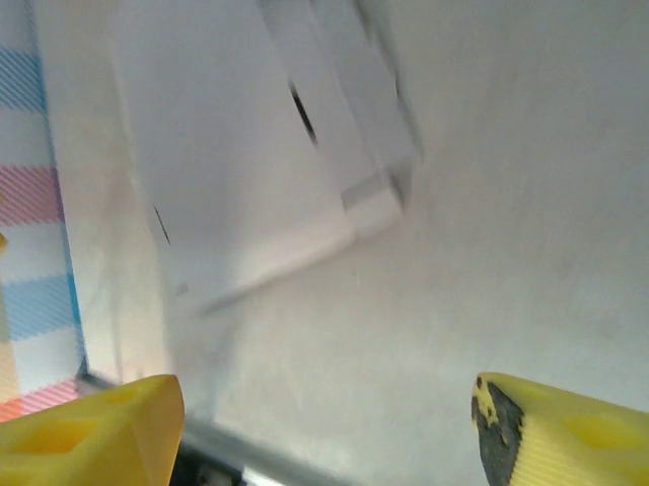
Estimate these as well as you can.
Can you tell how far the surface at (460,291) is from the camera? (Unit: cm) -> 23.5 cm
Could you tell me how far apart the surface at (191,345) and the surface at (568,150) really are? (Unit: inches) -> 14.9 in
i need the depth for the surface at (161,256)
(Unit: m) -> 0.436 m
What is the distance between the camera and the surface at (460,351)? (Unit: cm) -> 24.0 cm
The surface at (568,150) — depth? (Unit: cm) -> 19.2 cm
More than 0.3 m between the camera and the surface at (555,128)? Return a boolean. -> false
